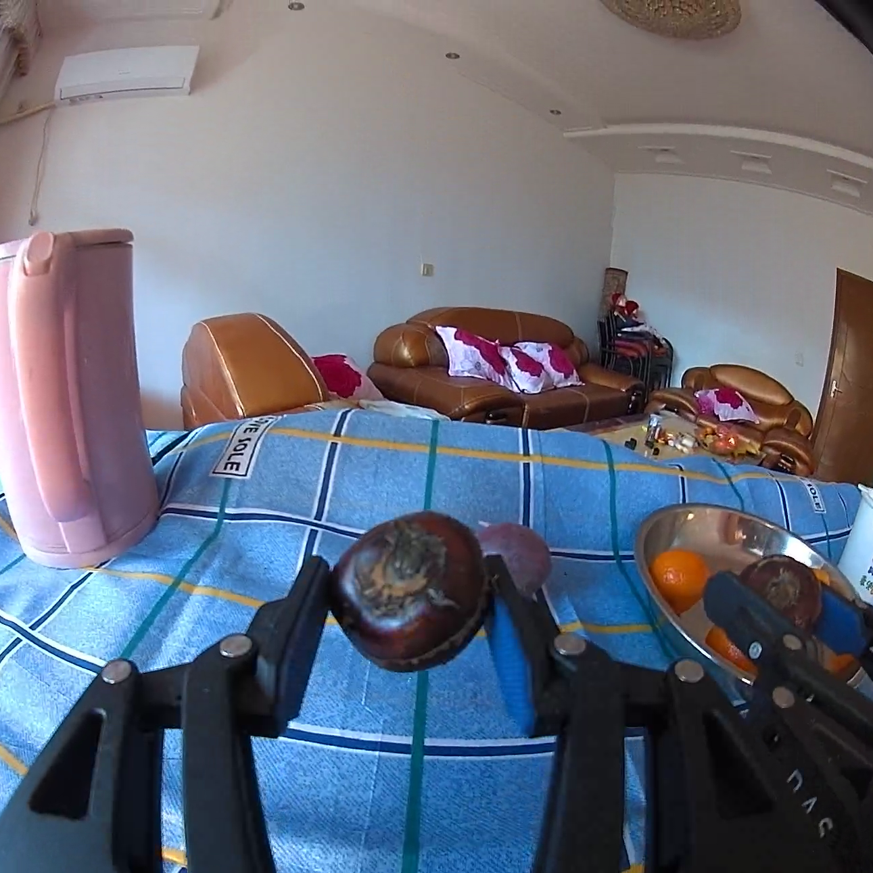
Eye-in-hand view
Which of the image's two halves, right or left, should you print if you want the part of the bowl seen at (719,525) in the print?
right
Pulling a blind down over this picture from the top, which disappears first: the tall pink kettle or the dark brown wrinkled fruit seen at (412,609)?
the tall pink kettle
Which one, the tall pink kettle or the dark brown wrinkled fruit seen at (412,609), is not the rightmost of the two?
the tall pink kettle
If I tell you to grab whichever is farther left in the image, which do you take, the tall pink kettle or the dark brown wrinkled fruit seen at (412,609)?
the tall pink kettle
Sliding a ruler held flat across the picture from its bottom edge upward, which of the dark brown wrinkled fruit seen at (412,609) or the tall pink kettle does the ruler reach first?
the dark brown wrinkled fruit
